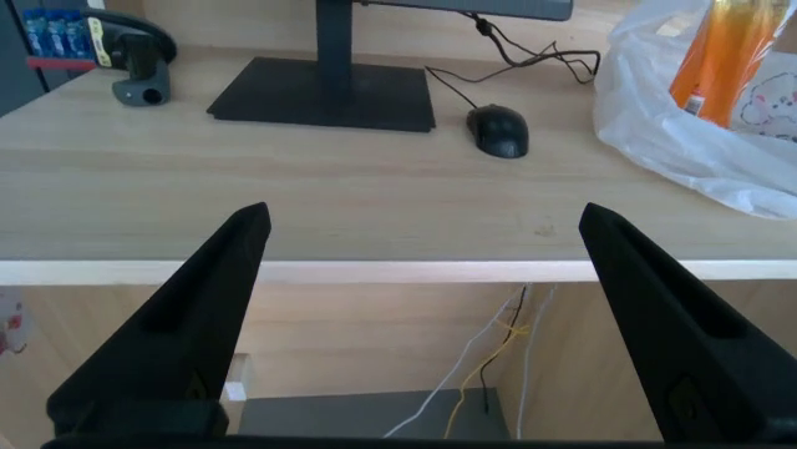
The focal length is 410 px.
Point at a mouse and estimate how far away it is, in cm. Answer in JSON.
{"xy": [496, 124], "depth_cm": 39.4}
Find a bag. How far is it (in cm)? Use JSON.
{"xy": [731, 164], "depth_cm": 34.0}
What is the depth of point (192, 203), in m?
0.286
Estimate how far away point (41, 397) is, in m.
0.404
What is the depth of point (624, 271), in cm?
10.8
